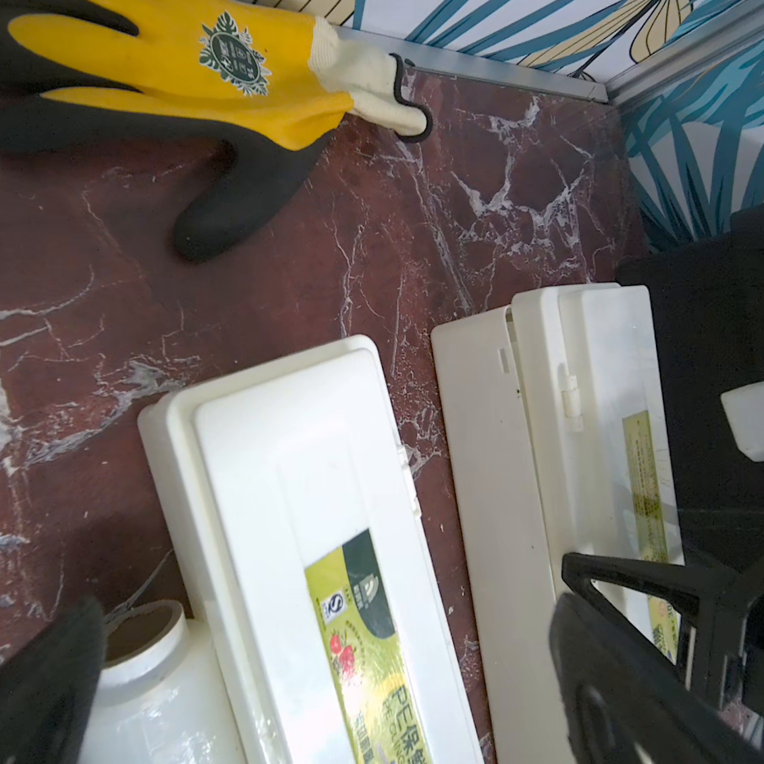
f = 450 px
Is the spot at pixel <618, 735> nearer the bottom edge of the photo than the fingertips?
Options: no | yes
yes
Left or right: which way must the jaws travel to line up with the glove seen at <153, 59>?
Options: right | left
left
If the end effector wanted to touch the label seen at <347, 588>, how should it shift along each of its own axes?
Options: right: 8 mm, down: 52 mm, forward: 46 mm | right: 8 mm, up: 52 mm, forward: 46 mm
right: 8 mm, down: 52 mm, forward: 46 mm
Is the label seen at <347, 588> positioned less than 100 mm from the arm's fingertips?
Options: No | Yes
Yes
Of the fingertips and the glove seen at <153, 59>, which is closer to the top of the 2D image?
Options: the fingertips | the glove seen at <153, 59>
the glove seen at <153, 59>
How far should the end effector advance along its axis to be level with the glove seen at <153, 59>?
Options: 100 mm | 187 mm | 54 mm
187 mm
